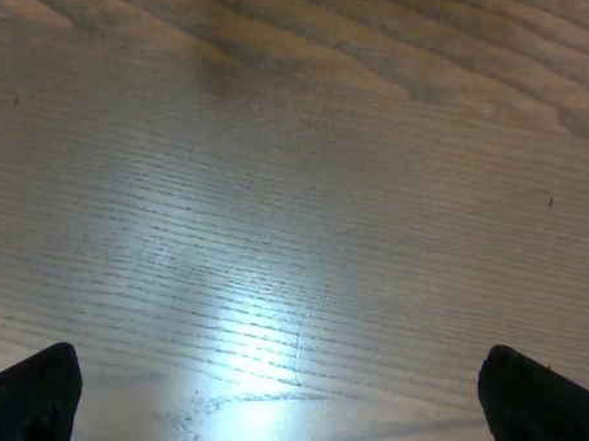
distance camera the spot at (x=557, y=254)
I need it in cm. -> 25.2 centimetres
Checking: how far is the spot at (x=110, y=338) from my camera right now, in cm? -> 24.0 centimetres
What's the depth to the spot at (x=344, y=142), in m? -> 0.219 metres
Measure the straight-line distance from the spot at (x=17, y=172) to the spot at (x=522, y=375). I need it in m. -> 0.229 metres
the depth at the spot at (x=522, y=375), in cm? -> 8.3 centimetres
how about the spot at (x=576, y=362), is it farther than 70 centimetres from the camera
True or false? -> False
